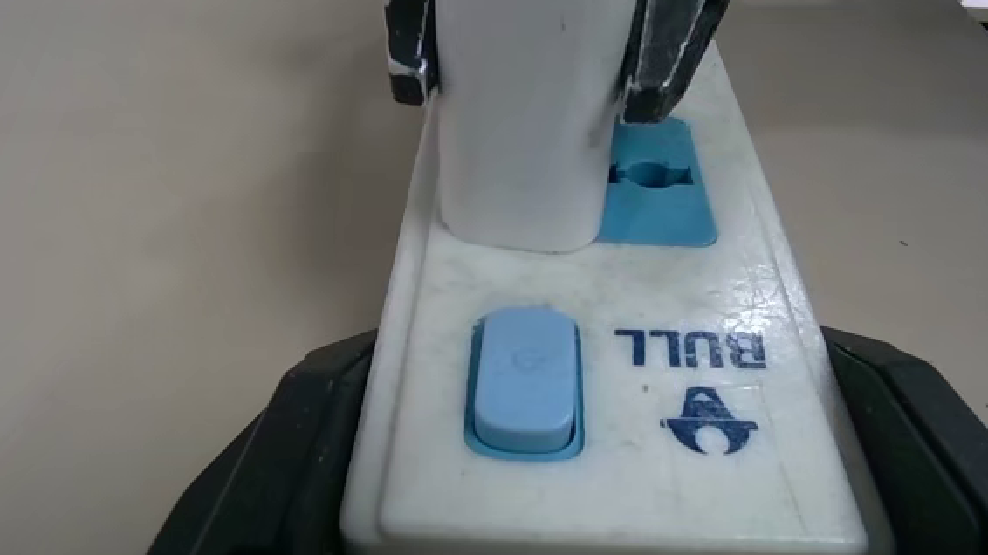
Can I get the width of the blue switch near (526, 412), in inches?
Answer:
0.5 in
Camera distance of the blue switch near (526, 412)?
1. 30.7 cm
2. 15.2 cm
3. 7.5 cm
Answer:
3.
